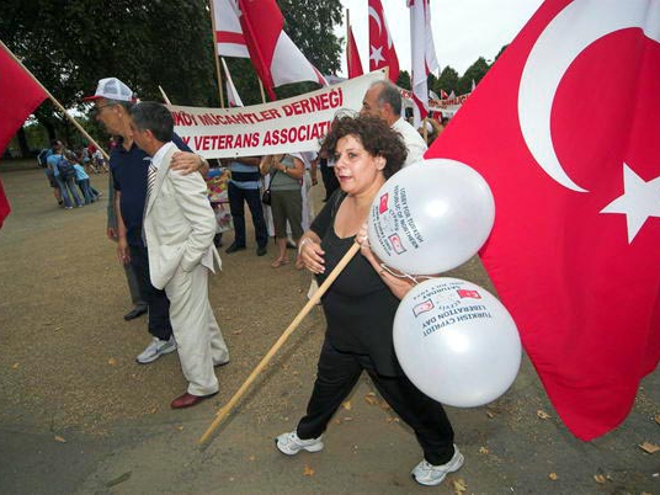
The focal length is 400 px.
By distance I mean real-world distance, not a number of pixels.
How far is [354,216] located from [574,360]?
1137 millimetres

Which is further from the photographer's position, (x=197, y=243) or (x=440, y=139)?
(x=197, y=243)

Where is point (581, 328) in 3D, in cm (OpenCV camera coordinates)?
(107, 34, 175)

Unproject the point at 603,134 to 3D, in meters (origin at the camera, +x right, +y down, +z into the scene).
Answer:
(1.11, -0.46, 1.67)

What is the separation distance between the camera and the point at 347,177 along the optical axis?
1.94m

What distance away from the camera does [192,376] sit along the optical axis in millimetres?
3019

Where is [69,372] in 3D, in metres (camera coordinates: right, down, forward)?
(-2.45, 1.17, 3.70)

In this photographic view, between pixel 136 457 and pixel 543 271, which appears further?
pixel 136 457

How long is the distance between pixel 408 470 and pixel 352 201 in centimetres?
164

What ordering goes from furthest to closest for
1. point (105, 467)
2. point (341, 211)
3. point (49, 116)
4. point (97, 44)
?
point (49, 116)
point (97, 44)
point (105, 467)
point (341, 211)

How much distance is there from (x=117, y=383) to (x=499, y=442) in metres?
3.08

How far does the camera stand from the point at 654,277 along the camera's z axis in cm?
166

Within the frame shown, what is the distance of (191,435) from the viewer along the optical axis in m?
2.80

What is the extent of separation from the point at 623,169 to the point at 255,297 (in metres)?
4.12

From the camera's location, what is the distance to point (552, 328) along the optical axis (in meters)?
1.77

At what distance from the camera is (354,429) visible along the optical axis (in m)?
2.79

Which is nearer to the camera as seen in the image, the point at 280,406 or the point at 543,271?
the point at 543,271

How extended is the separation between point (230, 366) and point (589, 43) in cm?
333

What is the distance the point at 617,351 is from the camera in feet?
5.62

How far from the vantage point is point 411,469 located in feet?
7.95

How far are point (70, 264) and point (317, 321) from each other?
200 inches

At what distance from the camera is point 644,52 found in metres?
1.59

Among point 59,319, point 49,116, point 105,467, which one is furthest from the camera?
point 49,116
